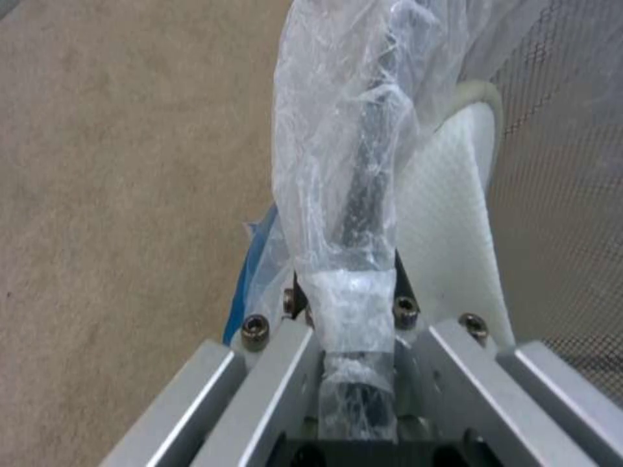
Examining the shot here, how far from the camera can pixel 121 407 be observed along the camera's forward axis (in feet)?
1.166

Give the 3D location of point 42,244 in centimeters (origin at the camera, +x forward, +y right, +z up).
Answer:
(41.4, -36.2, -0.9)

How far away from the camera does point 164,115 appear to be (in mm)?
511

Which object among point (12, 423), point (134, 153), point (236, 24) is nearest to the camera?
point (12, 423)

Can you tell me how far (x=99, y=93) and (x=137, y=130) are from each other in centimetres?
9.4

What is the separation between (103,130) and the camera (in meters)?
0.490

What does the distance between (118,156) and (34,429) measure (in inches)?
11.13

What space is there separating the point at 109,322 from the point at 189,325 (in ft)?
0.316

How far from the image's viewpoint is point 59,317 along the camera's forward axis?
38.4 centimetres

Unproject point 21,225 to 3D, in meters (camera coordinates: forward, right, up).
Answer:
(0.421, -0.397, 0.011)

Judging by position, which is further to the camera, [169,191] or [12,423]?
[169,191]

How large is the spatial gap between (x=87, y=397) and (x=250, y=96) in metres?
0.397

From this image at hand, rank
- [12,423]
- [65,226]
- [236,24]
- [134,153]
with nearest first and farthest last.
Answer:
[12,423]
[65,226]
[134,153]
[236,24]

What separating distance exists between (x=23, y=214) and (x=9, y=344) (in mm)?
138

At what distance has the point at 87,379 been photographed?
36.2cm

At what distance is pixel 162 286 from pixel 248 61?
34.0 cm

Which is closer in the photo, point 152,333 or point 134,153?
point 152,333

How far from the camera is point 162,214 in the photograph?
0.448 metres

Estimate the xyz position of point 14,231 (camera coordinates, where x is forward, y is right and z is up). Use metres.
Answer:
(0.417, -0.402, 0.005)

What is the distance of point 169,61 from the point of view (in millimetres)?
555

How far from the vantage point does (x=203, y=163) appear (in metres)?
0.485

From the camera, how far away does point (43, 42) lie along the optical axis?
0.543 m

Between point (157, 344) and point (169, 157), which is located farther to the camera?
point (169, 157)
